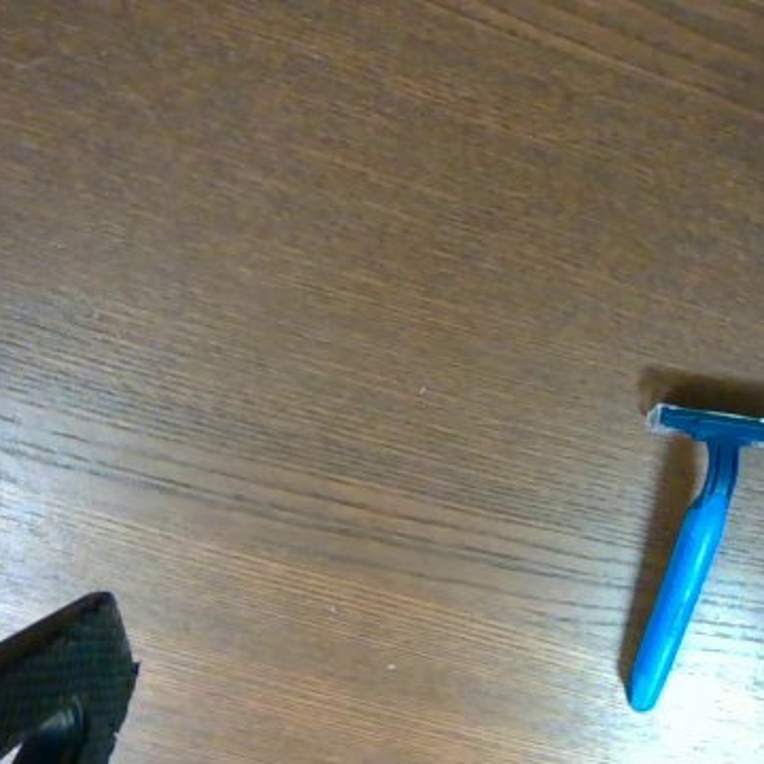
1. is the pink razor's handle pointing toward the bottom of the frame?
Yes, but the razor is blue
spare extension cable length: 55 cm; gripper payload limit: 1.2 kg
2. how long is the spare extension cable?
55 cm
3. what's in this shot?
A blue disposable razor lies on a brown wood-grain surface at the right, with part of a dark gripper showing at the bottom left.
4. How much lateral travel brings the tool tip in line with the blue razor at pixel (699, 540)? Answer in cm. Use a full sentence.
I need to move sideways to line up with the blue razor at pixel (699, 540), and the move is 7.2 cm right.
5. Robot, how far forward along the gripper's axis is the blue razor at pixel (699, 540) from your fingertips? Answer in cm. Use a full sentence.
Along the gripper's pointing direction, the blue razor at pixel (699, 540) lies ahead of the fingertips by 9.8 cm.
